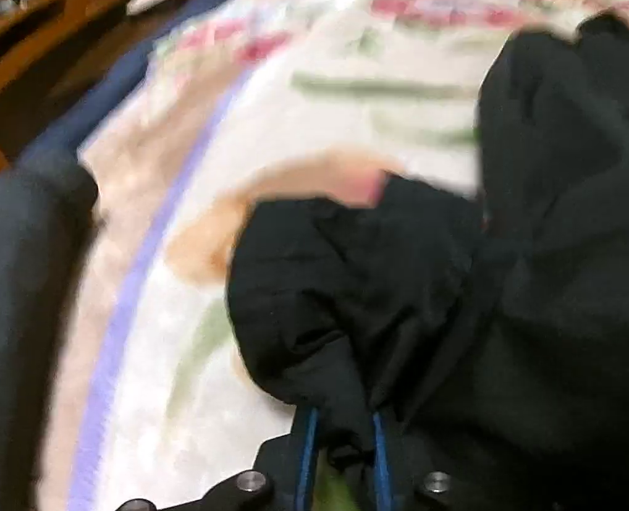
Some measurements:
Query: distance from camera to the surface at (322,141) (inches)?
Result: 7.6 inches
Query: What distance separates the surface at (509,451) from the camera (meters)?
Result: 0.085 meters
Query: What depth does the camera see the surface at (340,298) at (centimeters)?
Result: 12.2 centimeters
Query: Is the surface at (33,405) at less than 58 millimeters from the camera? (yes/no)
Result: no
